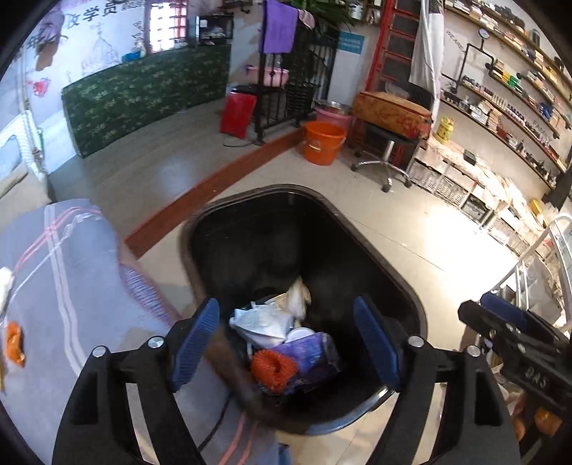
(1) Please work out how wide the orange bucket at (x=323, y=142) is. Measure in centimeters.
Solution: Around 26.1cm across.
